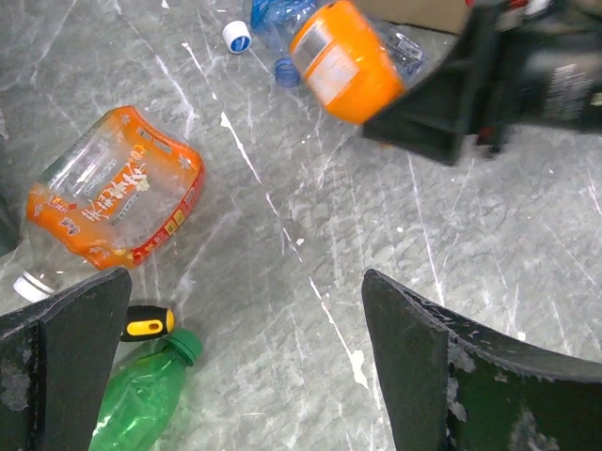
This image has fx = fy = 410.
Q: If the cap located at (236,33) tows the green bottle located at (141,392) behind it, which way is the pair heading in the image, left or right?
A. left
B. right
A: B
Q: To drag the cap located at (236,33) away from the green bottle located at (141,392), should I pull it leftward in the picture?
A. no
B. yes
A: A
